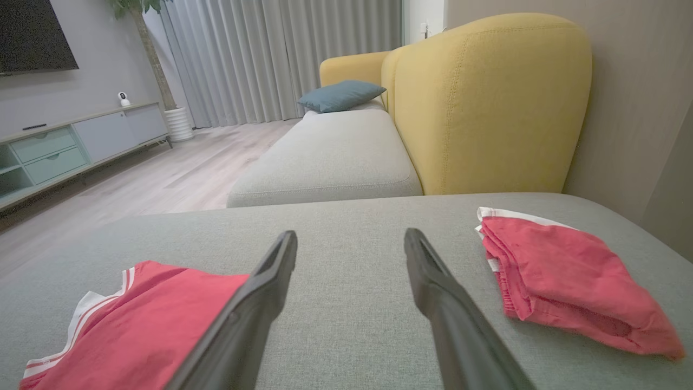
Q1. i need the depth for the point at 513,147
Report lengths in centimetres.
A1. Its depth is about 56.8 cm.

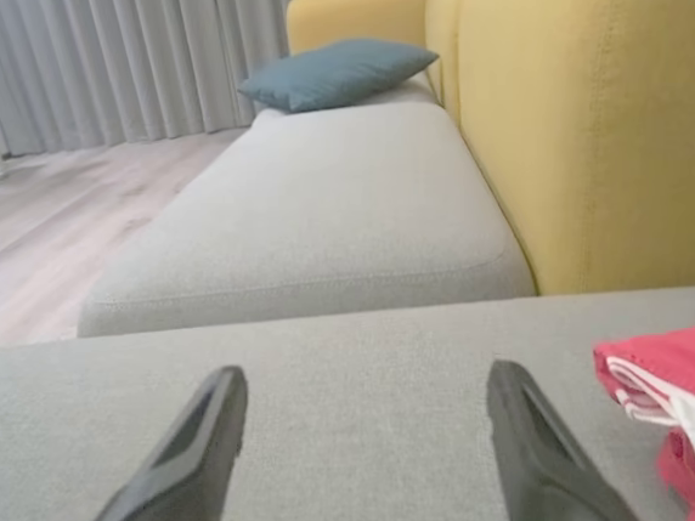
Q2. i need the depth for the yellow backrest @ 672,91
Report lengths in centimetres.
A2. Its depth is about 53.1 cm.

